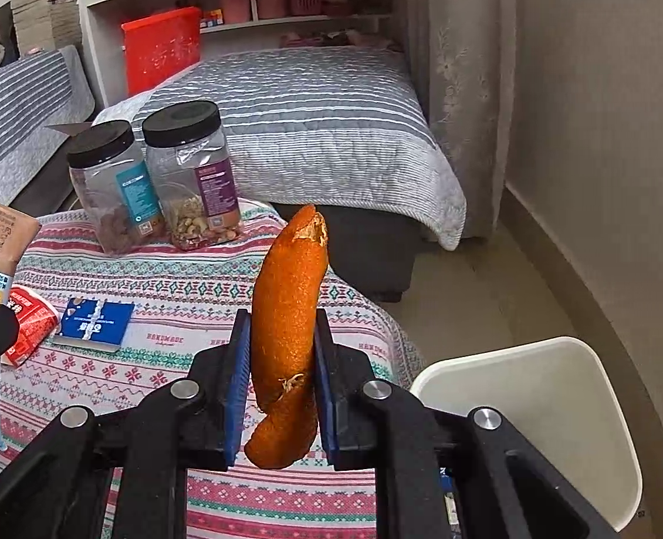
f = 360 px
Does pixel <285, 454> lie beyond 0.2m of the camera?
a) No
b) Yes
a
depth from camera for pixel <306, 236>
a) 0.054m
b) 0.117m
b
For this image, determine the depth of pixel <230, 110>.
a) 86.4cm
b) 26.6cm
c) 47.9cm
c
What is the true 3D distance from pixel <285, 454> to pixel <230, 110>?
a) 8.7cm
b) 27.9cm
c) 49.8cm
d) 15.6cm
c
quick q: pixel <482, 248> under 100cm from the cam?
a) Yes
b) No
a
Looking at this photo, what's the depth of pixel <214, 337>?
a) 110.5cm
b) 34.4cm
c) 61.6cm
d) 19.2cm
b
